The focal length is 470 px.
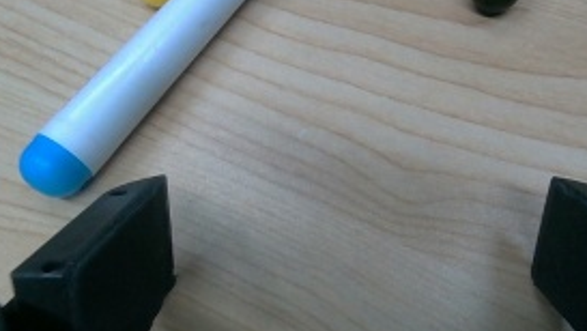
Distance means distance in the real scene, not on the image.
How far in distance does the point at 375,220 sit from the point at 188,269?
4.4 centimetres

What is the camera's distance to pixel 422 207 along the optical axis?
108 millimetres

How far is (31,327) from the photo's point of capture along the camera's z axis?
0.061 metres

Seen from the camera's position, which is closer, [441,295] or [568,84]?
[441,295]

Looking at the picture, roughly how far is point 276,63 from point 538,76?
72mm

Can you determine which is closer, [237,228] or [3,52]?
[237,228]

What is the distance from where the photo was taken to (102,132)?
11.0 cm

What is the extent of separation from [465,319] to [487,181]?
0.112 ft

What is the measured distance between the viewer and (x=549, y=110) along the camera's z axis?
0.120 m

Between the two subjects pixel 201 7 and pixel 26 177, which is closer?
pixel 26 177

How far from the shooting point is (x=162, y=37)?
4.76 inches

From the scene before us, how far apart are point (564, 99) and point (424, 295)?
0.220 feet

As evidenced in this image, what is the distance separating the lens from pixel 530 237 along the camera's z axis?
103 millimetres

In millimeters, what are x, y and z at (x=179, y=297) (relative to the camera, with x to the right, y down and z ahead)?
(-25, 29, 101)

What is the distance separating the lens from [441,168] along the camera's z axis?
113 mm

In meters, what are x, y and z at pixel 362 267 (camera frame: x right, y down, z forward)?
(0.015, 0.023, 0.102)

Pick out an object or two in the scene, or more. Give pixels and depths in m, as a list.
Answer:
- blue marker [151, 54]: 0.119 m

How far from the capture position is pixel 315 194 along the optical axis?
0.111m
